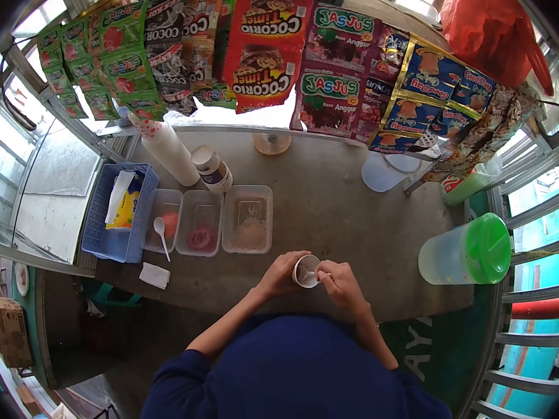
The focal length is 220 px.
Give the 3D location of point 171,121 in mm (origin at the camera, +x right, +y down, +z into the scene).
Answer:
(-255, -208, 431)

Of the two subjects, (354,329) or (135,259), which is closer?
(354,329)

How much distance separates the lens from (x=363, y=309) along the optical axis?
1.088 ft

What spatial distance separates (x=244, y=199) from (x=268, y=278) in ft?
0.748

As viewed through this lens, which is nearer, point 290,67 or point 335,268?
point 290,67

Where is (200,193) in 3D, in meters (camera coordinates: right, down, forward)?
(-0.219, -0.044, 0.566)

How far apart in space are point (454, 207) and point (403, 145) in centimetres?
48.6

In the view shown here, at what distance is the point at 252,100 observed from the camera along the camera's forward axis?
0.189m

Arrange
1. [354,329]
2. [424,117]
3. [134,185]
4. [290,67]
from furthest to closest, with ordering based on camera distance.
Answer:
1. [134,185]
2. [354,329]
3. [424,117]
4. [290,67]

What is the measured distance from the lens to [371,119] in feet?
0.874

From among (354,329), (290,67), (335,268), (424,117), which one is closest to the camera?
(290,67)

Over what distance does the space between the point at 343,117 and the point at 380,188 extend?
422mm

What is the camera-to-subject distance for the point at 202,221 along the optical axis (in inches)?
21.46

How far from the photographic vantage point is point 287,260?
1.411 feet

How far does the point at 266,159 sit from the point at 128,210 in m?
0.429

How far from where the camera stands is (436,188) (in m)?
0.606

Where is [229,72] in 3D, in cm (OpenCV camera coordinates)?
(-4.8, -13.0, 17.0)

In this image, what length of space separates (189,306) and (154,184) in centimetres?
36.1

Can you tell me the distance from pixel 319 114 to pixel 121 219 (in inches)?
22.35

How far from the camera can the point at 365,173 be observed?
0.569 meters

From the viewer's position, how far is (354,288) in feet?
1.162

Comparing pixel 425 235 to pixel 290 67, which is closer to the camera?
pixel 290 67

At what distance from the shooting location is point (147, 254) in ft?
1.683
